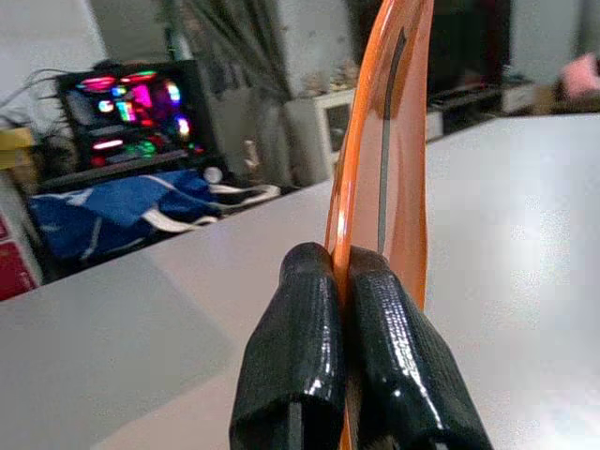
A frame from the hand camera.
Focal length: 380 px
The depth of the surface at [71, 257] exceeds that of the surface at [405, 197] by 52.6 centimetres.
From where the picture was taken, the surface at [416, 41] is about 15.5 centimetres away.
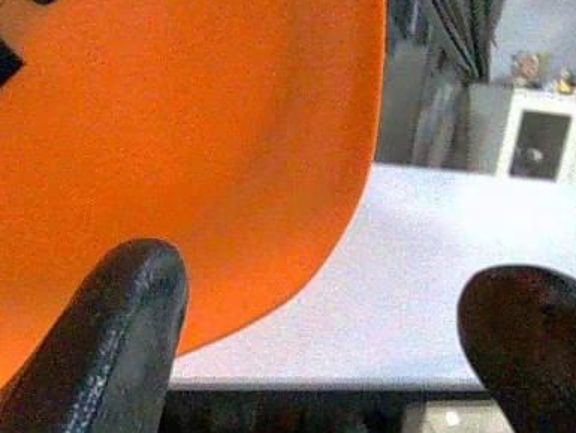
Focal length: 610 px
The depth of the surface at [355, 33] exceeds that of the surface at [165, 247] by 9.7 centimetres.
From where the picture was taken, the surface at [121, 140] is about 18.3 centimetres away.
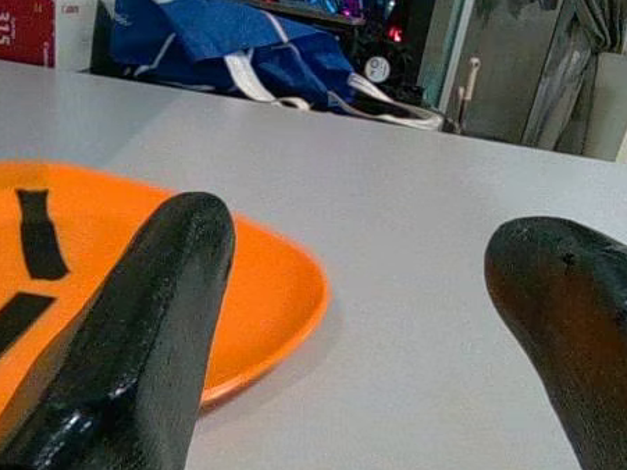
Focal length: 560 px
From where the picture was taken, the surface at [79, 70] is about 77.5 centimetres away.
